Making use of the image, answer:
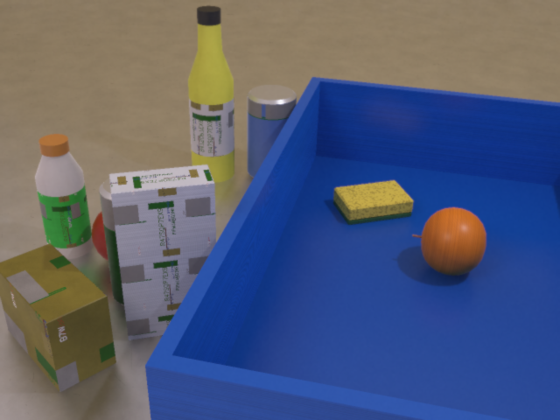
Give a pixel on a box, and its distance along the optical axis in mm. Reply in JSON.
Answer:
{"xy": [57, 316], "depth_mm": 557}

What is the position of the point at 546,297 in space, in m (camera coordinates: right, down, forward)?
(0.287, 0.094, 0.721)

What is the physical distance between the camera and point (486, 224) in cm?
84.7

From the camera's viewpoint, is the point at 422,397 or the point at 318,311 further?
the point at 318,311

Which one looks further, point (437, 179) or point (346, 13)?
point (346, 13)

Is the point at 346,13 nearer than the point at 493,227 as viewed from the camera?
No

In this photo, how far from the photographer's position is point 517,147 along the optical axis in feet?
3.04

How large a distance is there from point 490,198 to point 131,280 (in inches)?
20.38

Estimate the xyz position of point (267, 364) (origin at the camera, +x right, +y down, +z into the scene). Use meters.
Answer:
(-0.012, 0.144, 0.623)

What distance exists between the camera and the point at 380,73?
133.5 cm

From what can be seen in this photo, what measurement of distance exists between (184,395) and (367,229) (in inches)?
16.54

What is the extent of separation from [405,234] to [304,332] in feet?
0.74

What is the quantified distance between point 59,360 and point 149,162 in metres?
0.45

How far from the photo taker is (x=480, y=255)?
0.72 m

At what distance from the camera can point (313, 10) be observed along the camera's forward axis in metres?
1.74

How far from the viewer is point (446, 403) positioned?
0.59 m

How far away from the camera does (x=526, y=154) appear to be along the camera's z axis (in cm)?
92.7

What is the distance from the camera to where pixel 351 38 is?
60.74 inches
